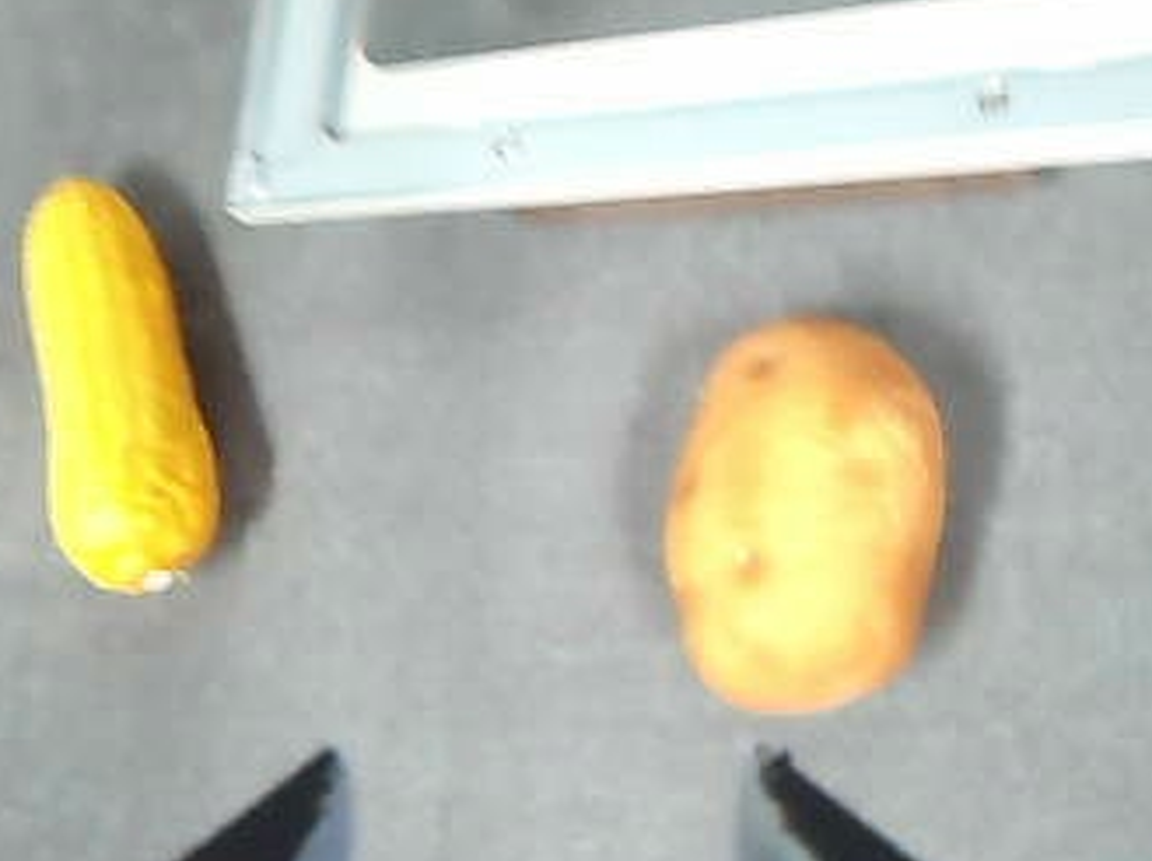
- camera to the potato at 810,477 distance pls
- Somewhere near 13.5 in.
